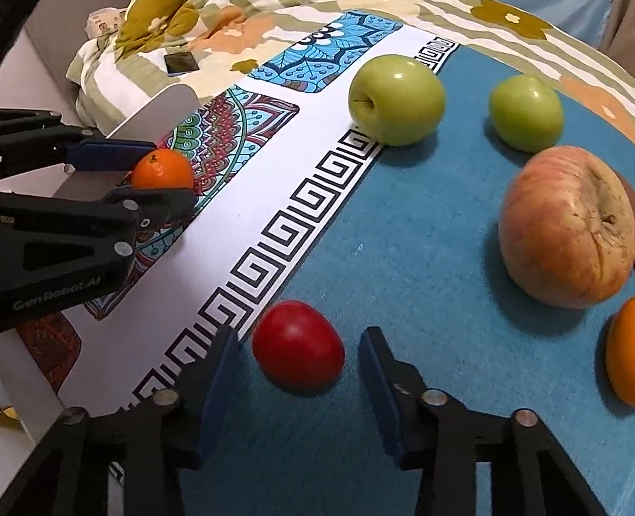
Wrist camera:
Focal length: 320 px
Relative to the camera, is the mandarin at (162,170) farther off than the large reddish apple at (568,232)?
yep

Camera-to-pixel (407,498) range? Reply in plain English.
Looks like 9.8 centimetres.

I need the actual distance from the large reddish apple at (568,232) to the mandarin at (162,170), not the on-screen one. Reply in plain English.
That's roughly 18.1 centimetres.

I'd like the distance from the camera to pixel (309,61). Reply in plain English.
Roughly 23.0 centimetres.

